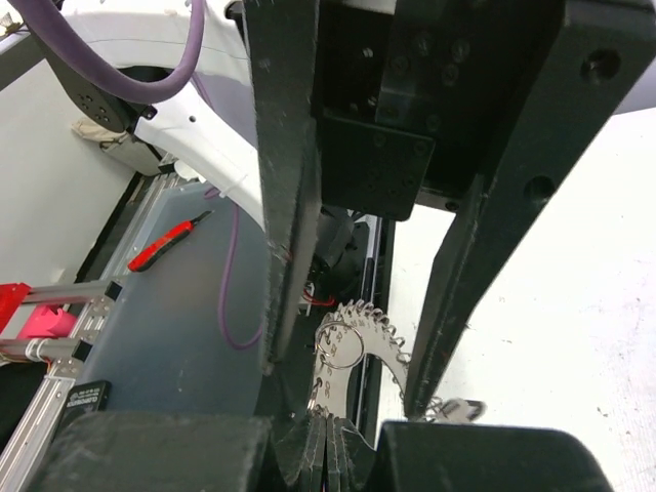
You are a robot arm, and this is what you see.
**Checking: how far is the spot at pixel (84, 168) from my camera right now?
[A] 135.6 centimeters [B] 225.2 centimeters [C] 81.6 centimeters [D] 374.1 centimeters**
B

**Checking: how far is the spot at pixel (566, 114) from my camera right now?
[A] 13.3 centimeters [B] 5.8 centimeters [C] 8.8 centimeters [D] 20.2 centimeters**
C

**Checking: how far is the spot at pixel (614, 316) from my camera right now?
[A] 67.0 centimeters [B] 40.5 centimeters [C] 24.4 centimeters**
B

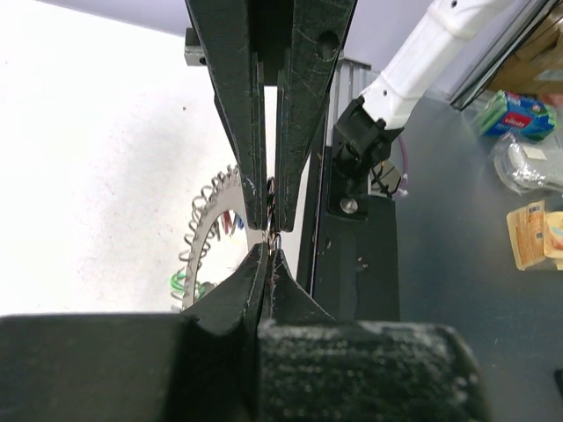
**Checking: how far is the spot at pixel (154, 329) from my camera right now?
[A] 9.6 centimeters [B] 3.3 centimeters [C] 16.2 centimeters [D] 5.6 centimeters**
B

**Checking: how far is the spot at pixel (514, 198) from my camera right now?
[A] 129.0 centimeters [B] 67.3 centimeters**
B

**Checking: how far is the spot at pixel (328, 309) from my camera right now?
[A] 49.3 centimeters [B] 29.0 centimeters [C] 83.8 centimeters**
A

